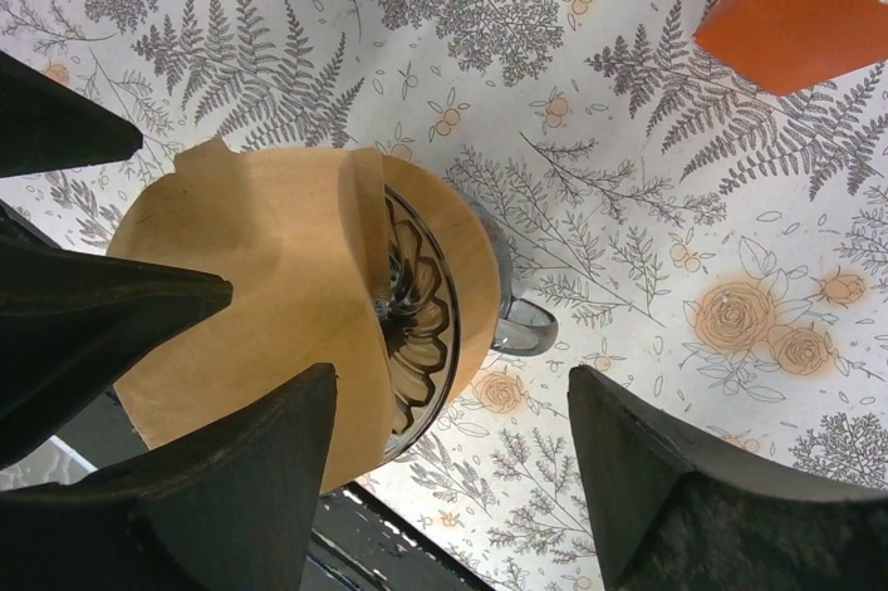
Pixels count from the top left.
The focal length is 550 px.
1. how much distance between gripper fingers and the brown paper coffee filter seen at column 261, row 218
(Unit: inches)
2.6 inches
